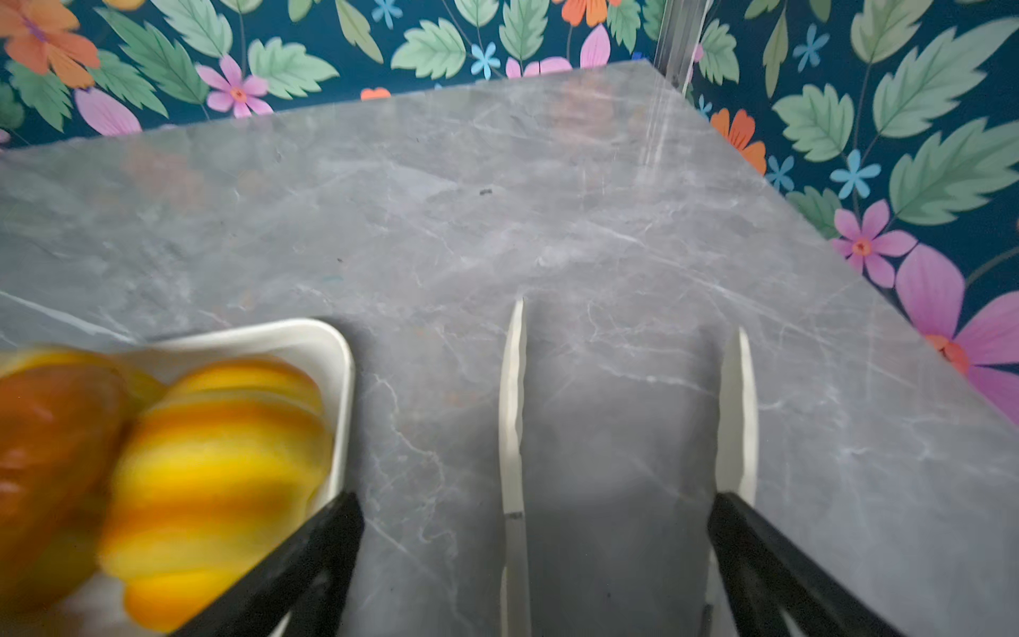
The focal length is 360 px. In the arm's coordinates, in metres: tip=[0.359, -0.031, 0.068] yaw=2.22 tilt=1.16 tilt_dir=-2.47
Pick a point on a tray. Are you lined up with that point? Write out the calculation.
Tray: pixel (305, 341)
Going straight down, the gripper lands at: (537, 547)
Gap right in the picture ≈ -0.118 m
Gap up in the picture ≈ 0.086 m
Picture right, in the arm's axes = (cos(yaw), sin(yaw)) = (cos(2.22), sin(2.22)) = (-0.605, 0.797)
Picture up, in the arm's axes = (-sin(yaw), cos(yaw)) = (-0.797, -0.605)
Move = gap right × picture right + gap up × picture up = -0.118 × (-0.605, 0.797) + 0.086 × (-0.797, -0.605) = (0.003, -0.146) m
Target = tip + move = (0.359, -0.031) + (0.003, -0.146) = (0.362, -0.177) m
Length of the move = √(0.003² + (-0.146)²) = 0.146 m
Lined up (within 0.02 m)? 0.146 ≥ 0.02, so no
